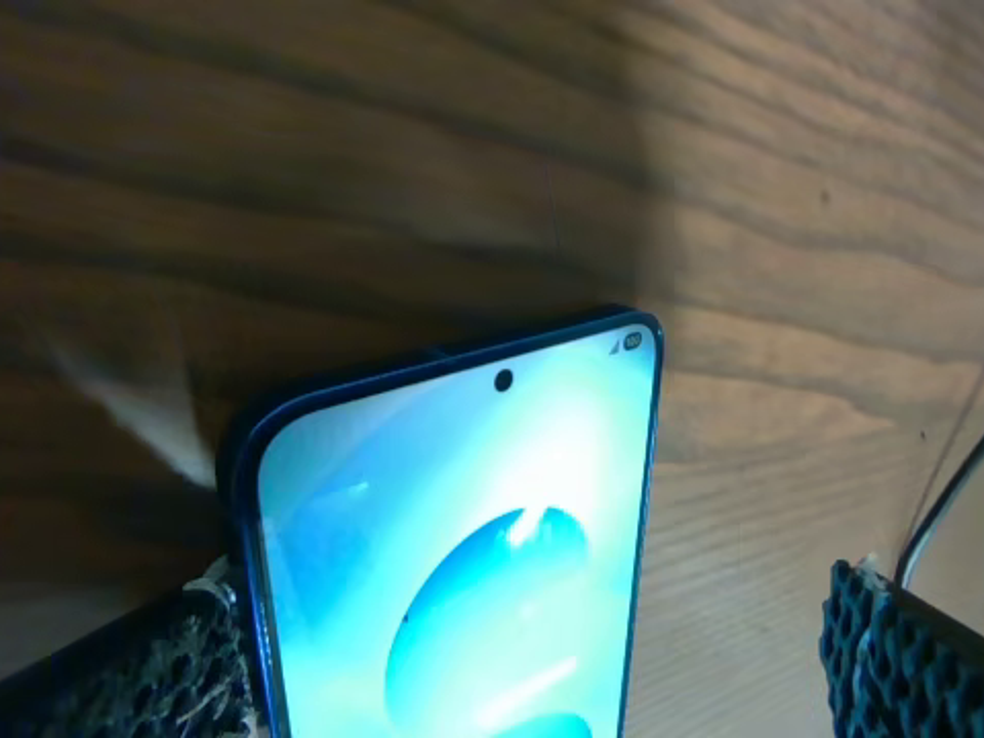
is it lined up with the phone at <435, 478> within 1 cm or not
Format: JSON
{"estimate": false}
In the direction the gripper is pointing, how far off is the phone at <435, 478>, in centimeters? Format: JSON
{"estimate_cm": 1.0}
